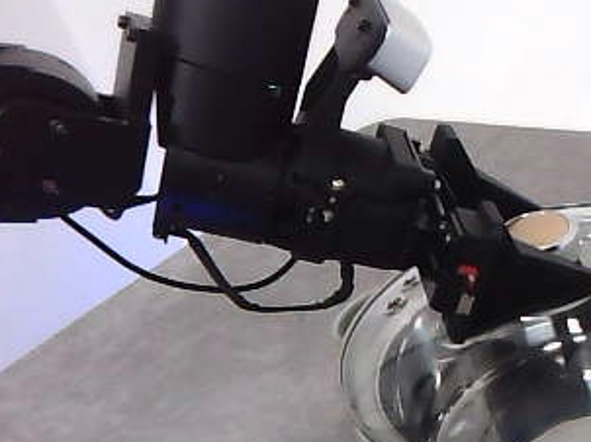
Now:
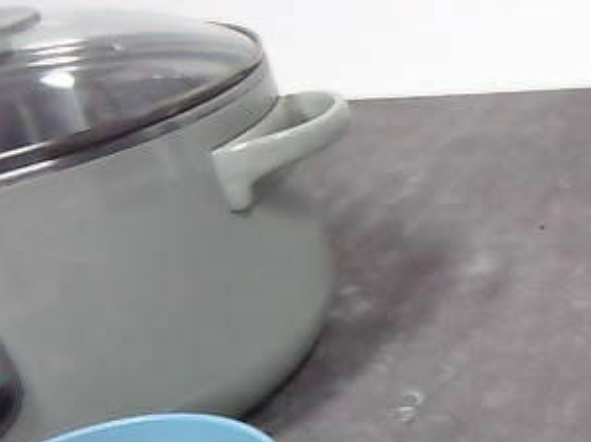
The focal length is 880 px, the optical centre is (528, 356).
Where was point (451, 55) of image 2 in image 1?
out of view
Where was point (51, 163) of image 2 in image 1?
out of view
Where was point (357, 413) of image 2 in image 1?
out of view
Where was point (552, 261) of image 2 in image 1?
out of view
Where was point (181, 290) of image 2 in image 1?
out of view
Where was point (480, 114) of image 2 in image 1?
out of view
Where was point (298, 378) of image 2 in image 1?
out of view
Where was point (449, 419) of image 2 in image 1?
out of view
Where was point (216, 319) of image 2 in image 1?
out of view
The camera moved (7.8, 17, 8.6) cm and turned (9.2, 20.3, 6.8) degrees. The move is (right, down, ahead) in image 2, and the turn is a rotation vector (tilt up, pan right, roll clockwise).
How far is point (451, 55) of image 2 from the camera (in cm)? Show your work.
Same point in image 1: out of view, so can't triangulate
Estimated depth: about 79.2 cm
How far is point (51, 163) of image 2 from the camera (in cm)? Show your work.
Same point in image 1: out of view, so can't triangulate
Estimated depth: about 28.8 cm
